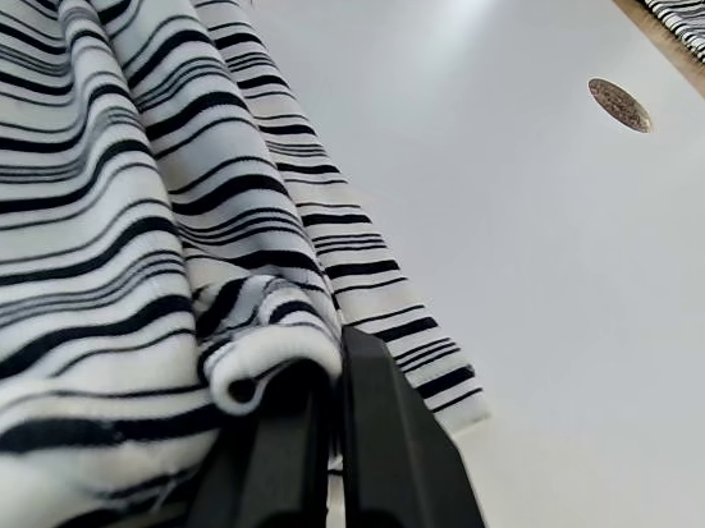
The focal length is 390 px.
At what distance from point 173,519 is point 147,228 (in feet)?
0.184

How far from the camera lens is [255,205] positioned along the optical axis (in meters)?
0.101

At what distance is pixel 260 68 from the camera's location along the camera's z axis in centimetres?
14.4

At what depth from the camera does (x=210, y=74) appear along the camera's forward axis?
0.111 metres

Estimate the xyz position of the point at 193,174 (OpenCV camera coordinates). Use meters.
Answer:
(-0.043, -0.024, 0.107)

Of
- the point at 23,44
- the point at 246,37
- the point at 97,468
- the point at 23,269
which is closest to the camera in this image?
the point at 97,468

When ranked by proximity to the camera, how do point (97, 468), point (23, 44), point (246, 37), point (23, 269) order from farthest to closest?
point (246, 37) > point (23, 44) > point (23, 269) > point (97, 468)

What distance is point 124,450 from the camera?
0.194ft

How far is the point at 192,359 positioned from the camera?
0.218 feet

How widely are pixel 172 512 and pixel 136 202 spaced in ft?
0.204

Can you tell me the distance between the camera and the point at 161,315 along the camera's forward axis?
0.071 metres

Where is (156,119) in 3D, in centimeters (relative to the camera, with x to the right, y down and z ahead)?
(-5.4, -4.0, 11.1)

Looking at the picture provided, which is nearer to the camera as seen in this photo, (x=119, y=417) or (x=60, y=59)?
(x=119, y=417)

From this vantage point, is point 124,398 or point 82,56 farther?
point 82,56

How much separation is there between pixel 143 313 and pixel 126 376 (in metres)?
0.012

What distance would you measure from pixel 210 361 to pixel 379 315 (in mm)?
55

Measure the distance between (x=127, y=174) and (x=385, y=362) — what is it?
0.232ft

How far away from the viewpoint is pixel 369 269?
0.118 meters

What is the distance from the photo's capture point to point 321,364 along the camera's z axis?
7.0 centimetres

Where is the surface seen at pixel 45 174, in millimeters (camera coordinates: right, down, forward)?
(-72, -21, 93)

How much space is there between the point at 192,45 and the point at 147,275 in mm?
74

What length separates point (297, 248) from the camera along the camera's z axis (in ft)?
0.314

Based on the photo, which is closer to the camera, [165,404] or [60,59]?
[165,404]
